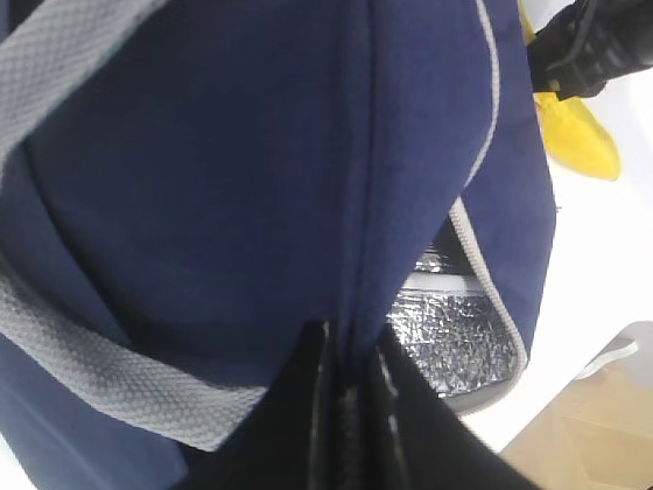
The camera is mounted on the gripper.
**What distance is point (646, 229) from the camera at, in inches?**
19.9 inches

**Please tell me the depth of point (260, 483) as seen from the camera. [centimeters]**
6.7 centimeters

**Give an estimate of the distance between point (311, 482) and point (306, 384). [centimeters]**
2.4 centimeters

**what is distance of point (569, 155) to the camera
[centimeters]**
40.6 centimeters

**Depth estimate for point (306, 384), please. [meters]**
0.091 meters

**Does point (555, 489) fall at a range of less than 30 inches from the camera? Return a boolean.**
false

